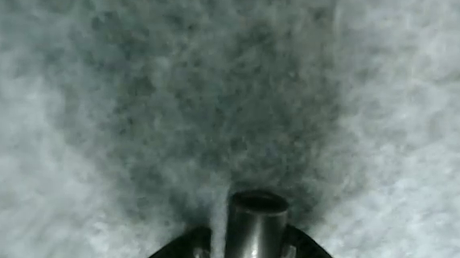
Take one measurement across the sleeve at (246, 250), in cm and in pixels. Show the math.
True size ≈ 1.7 cm
Edges: (225, 249), (281, 254)
Size in pixels = sqrt((281 - 225)^2 + (254 - 249)^2) = 56 px
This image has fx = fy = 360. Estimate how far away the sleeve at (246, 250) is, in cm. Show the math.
Distance from the camera = focal length * true size / size in pixels = 360 * 1.7 / 56 = 10.9 cm
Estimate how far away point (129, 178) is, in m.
0.103
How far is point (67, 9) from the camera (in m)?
0.086
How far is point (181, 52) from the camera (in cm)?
9.6
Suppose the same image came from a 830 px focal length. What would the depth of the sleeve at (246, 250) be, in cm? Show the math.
Distance from the camera = focal length * true size / size in pixels = 830 * 1.7 / 56 = 25.2 cm
